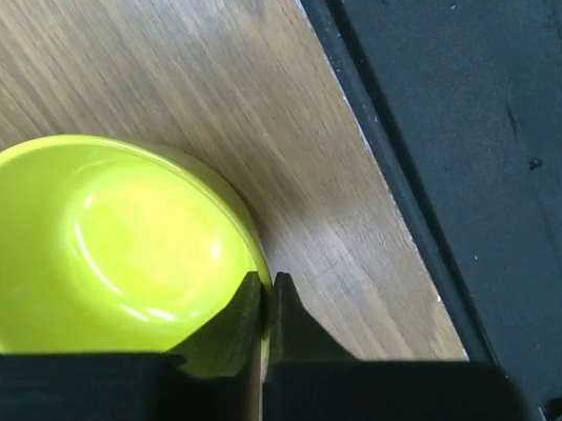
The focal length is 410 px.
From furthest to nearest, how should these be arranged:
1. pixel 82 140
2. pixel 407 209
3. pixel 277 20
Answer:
pixel 407 209 > pixel 277 20 > pixel 82 140

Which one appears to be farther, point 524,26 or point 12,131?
point 12,131

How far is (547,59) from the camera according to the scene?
144 mm

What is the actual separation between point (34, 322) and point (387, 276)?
147mm

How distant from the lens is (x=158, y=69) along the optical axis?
162 millimetres

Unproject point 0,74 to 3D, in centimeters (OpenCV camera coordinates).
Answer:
(-11.3, -5.5, 16.9)

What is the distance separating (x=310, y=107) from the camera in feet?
0.53

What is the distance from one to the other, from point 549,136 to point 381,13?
0.08 m

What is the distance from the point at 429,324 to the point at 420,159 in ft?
0.26

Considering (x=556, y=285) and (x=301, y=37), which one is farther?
(x=556, y=285)

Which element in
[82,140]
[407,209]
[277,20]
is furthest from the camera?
[407,209]

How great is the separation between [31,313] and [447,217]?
0.563ft

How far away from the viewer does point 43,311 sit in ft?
0.54

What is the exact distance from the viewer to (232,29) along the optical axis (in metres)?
0.15

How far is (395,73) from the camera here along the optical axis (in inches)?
5.98

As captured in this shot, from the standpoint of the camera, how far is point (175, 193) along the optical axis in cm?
16.6

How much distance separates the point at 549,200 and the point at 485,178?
0.03 m

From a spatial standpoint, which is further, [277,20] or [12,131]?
[12,131]

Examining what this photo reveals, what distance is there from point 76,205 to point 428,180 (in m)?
0.14

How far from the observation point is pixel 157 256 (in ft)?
0.58

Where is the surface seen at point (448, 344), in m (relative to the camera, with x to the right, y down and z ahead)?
(0.081, 0.064, 0.193)

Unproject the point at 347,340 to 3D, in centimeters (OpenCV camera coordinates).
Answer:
(3.3, 6.3, 19.8)

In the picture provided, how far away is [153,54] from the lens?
0.16 m
